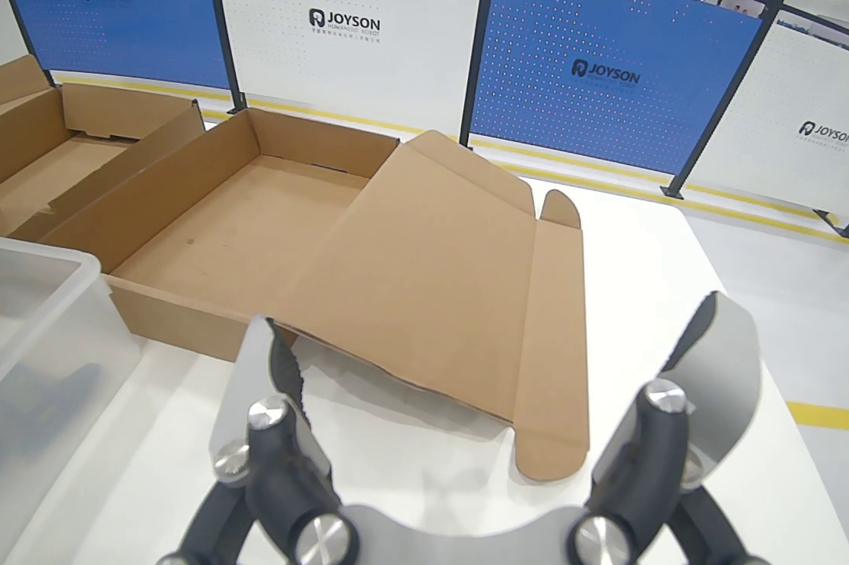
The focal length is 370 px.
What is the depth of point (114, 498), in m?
0.220
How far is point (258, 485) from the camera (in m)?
0.069
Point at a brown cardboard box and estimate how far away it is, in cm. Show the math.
Location: (414, 255)
Opposite edges: (134, 176), (584, 342)
Apparent size = √((584 - 134)² + (342 - 176)²) = 480 px
Real size ≈ 48.3 cm
Distance = focal length × real size / apparent size = 370 × 48.3 / 480 = 37.2 cm
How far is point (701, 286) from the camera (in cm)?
47.0
